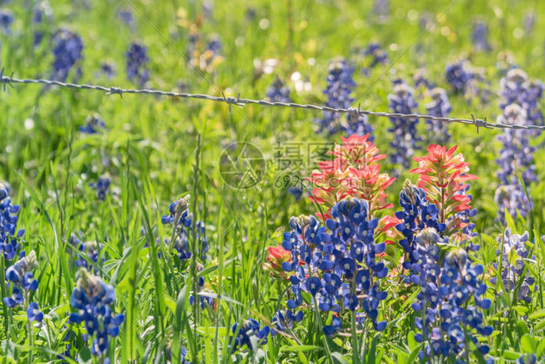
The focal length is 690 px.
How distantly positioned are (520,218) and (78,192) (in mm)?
1897

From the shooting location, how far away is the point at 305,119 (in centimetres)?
373

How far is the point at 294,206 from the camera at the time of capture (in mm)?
2931

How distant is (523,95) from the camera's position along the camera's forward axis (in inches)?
129

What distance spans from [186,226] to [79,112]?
224 cm

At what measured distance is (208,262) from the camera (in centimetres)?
246

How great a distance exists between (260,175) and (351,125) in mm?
456

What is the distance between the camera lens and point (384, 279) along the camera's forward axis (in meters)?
2.11

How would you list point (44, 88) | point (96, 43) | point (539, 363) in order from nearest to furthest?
point (539, 363)
point (44, 88)
point (96, 43)

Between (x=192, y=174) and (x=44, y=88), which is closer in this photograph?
(x=192, y=174)

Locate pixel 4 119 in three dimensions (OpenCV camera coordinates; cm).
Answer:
(-153, -36, 396)

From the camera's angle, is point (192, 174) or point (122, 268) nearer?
point (122, 268)

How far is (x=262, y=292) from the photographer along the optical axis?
7.32 feet

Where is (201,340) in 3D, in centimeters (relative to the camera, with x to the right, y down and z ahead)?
(-21, 47, 206)

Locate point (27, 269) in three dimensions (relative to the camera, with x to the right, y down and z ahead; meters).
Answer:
(-0.69, 0.25, 1.96)

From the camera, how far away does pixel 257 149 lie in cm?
336

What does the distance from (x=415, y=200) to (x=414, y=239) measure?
12cm

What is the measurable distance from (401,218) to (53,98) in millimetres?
2976

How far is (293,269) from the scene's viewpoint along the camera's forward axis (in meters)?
1.98

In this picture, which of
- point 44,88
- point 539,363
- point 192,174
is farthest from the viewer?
point 44,88

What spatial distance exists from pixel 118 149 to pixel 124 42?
2.45 metres

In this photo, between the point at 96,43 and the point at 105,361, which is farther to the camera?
the point at 96,43

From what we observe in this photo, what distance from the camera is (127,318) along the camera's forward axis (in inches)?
70.3
